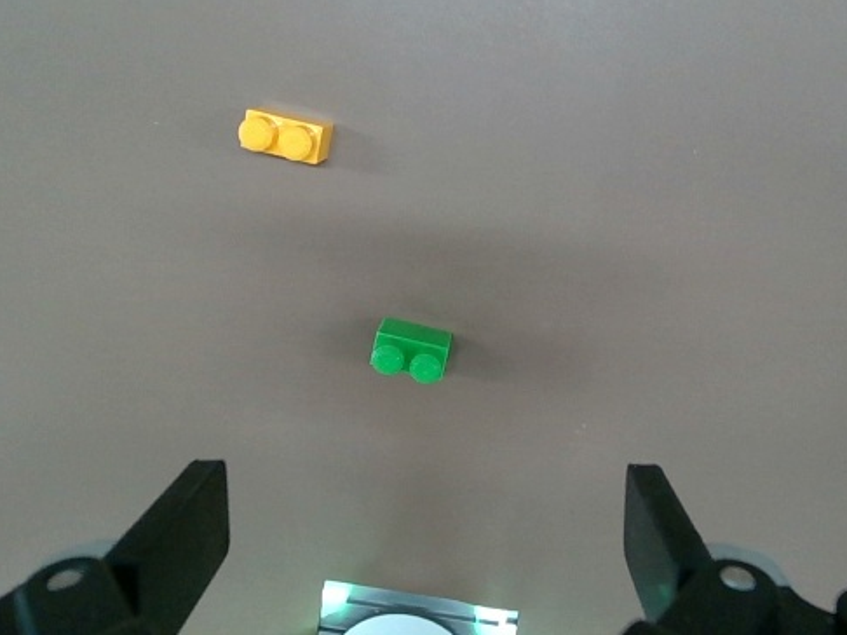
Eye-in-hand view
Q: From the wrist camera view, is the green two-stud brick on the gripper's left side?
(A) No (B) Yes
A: (B)
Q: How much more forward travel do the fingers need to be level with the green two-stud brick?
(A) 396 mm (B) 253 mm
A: (A)
